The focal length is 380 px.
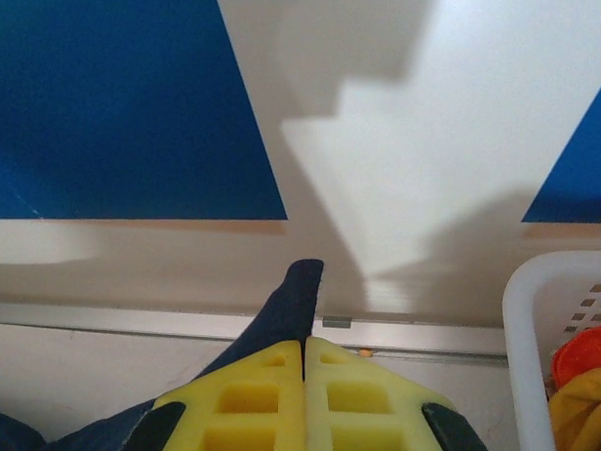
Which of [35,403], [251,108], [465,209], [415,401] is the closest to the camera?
[415,401]

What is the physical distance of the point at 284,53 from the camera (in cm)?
12.7

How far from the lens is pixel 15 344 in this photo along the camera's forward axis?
1.142 feet

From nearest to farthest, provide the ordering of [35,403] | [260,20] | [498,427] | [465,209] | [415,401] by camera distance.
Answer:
[415,401]
[260,20]
[465,209]
[498,427]
[35,403]

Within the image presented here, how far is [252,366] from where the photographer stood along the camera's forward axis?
0.077 m

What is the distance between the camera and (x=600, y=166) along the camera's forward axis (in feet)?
0.509

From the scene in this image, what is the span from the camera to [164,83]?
0.466ft

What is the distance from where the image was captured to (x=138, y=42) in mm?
129

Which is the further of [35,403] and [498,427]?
[35,403]

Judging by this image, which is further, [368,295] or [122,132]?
[368,295]

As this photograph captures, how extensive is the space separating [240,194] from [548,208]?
0.150m

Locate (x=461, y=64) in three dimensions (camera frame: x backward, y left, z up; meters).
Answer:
(-0.124, -0.052, 0.052)

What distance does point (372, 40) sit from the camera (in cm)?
12.0

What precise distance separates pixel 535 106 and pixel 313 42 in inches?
3.19

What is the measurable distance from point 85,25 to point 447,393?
0.298m

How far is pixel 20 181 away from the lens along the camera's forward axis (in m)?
0.206

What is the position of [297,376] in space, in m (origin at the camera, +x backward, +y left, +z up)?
(-0.073, 0.001, -0.029)

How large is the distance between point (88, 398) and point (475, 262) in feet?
1.031

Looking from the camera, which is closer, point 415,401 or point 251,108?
point 415,401

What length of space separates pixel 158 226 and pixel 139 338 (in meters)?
0.150

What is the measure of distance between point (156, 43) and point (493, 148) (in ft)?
0.433

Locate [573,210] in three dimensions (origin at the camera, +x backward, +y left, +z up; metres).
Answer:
(-0.181, -0.129, 0.007)

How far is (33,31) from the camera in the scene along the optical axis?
0.129 meters
